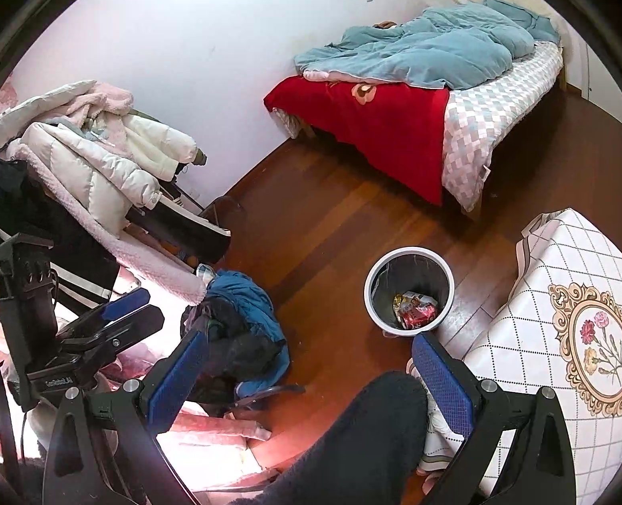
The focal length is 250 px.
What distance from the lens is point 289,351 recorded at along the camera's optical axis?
0.971 metres

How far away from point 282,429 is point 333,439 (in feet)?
2.112

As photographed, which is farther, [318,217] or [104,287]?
[318,217]

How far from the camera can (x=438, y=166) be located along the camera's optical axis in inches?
29.26

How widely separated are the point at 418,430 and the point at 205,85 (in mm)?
1911

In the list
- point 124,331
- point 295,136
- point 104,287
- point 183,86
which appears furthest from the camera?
point 295,136

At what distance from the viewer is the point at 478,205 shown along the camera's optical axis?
2.590ft

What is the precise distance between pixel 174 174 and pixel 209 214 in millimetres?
681

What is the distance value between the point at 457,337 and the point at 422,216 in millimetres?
544

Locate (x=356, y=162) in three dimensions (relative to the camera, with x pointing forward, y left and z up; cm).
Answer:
(139.2, -27.4, 53.9)

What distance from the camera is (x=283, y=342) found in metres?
0.893

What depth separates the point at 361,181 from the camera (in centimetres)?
128.7

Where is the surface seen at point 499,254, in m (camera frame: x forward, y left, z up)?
(0.749, -0.733, 0.000)

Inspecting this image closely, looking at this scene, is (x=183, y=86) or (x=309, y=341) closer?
(x=309, y=341)

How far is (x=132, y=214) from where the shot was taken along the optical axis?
29.08 inches

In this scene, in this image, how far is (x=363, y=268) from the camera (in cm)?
101.8

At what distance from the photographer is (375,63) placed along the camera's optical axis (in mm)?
761
